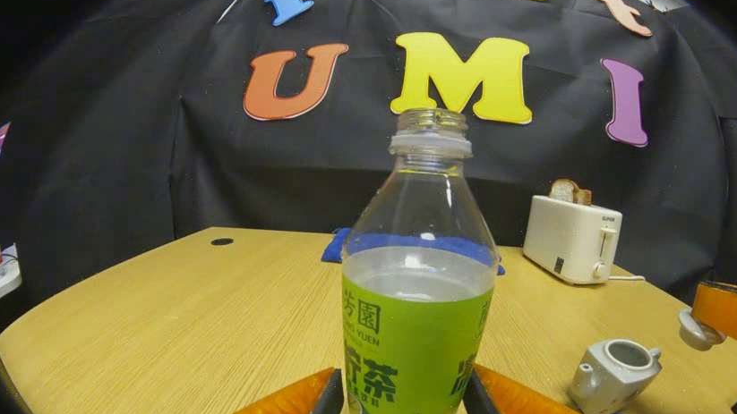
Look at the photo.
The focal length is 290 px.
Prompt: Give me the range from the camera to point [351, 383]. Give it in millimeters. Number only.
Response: 101

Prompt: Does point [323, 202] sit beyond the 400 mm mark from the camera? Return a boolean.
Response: True

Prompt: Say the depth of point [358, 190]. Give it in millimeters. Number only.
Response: 661

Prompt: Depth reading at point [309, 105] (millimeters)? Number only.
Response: 671

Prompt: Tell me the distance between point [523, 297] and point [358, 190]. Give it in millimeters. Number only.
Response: 442

